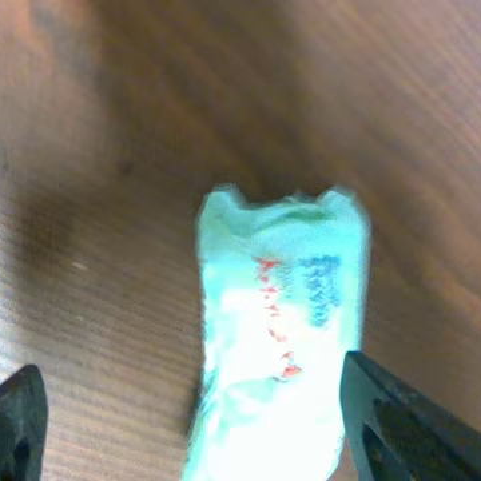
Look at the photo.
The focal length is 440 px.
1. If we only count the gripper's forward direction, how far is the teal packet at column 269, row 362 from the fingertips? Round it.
About 0.04 metres.
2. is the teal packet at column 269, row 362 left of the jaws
No.
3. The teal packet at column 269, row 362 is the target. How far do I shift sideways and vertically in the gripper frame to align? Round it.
Right by 0.03 metres / down by 0.03 metres.
